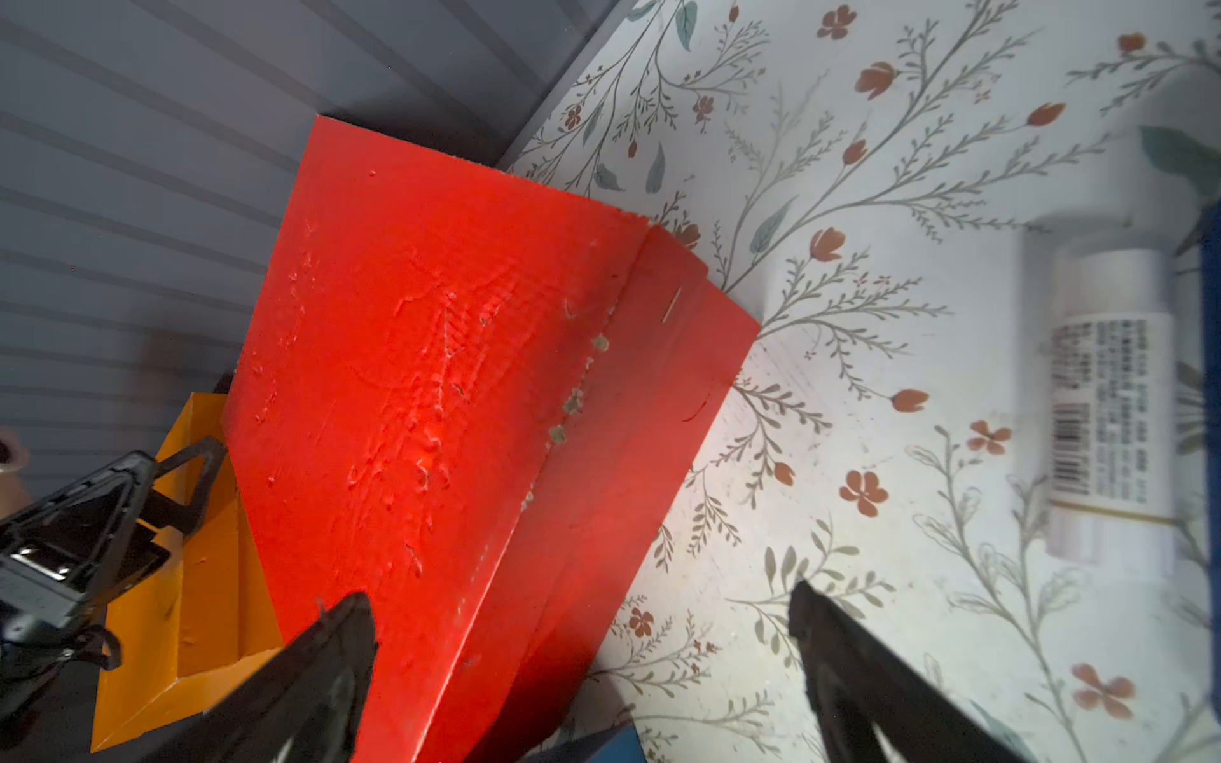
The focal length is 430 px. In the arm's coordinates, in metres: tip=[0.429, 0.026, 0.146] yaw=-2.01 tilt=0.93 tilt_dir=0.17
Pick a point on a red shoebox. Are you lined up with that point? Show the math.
Red shoebox: pixel (493, 353)
Spot straight below the gripper: (770, 554)
Gap right in the image ≈ -0.052 m
Gap up in the image ≈ 0.069 m
Image right, in the arm's axes = (cos(yaw), sin(yaw)) = (cos(-2.01), sin(-2.01)) = (-0.425, -0.905)
Image up, in the arm's axes = (-sin(yaw), cos(yaw)) = (0.905, -0.425)
Move = gap right × image right + gap up × image up = -0.052 × (-0.425, -0.905) + 0.069 × (0.905, -0.425) = (0.085, 0.018) m
New position = tip + move = (0.429, 0.026) + (0.085, 0.018) = (0.514, 0.044) m
Length of the move = √(0.085² + 0.018²) = 0.087 m
Lined up (within 0.02 m)? 0.087 ≥ 0.02, so no
